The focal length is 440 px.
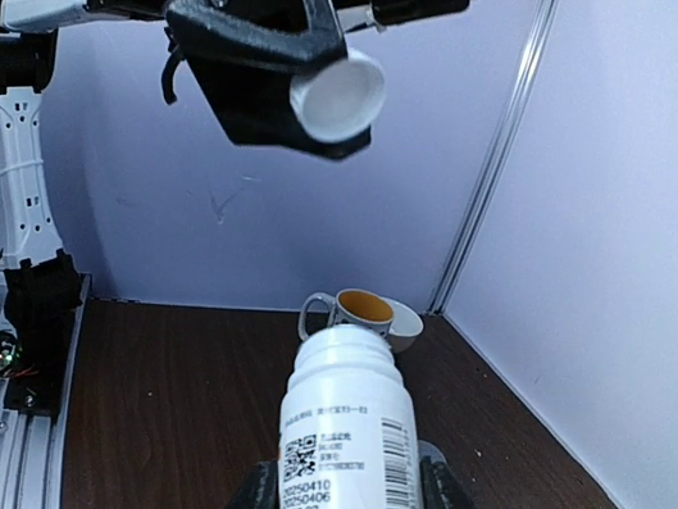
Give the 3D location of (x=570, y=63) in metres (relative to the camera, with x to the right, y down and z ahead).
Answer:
(0.442, -0.364, 0.694)

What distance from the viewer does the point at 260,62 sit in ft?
0.405

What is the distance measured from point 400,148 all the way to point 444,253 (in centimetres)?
27.3

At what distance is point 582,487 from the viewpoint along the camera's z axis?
20.43 inches

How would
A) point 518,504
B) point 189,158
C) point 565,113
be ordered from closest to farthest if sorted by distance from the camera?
point 518,504 < point 189,158 < point 565,113

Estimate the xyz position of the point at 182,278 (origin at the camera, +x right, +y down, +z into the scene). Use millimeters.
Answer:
(-270, 42, 720)

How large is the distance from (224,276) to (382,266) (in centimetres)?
31.5

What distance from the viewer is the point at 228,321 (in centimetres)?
68.3

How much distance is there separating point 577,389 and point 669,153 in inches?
16.25

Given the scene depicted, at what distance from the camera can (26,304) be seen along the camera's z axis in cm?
38.4

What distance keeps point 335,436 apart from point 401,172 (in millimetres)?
747

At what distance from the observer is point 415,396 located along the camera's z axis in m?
0.643

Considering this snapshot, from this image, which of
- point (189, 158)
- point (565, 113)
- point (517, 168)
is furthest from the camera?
point (517, 168)

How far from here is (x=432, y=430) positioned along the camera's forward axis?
580 millimetres

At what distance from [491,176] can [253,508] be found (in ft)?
2.891

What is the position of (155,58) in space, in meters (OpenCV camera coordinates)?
(-0.265, -0.282, 0.546)

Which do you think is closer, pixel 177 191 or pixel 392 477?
pixel 392 477

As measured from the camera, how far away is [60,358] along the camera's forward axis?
0.465 meters

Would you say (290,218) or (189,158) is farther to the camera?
(290,218)

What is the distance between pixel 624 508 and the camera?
0.495 m

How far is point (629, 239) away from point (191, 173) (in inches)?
27.68

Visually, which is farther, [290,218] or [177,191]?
[290,218]

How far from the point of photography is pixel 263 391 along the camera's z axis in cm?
56.3
